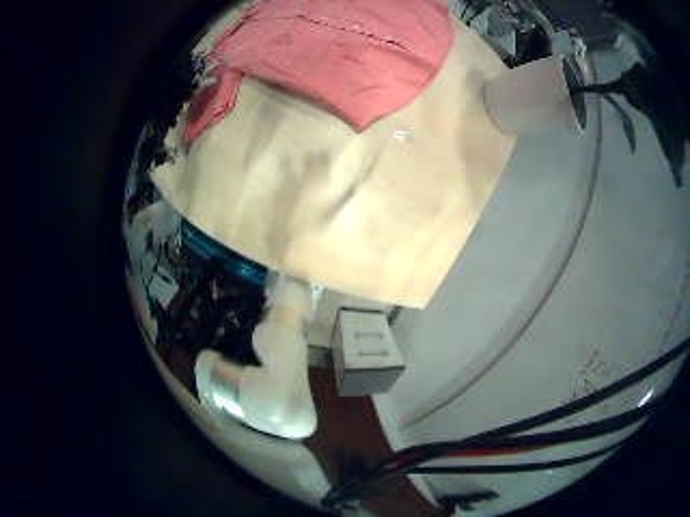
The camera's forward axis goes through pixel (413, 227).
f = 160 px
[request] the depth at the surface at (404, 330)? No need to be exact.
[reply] 110 centimeters
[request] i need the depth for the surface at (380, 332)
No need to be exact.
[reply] 105 centimeters
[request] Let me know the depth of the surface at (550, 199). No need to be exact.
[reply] 62 centimeters
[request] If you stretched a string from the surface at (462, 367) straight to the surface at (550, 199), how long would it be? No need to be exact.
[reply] 97 centimeters
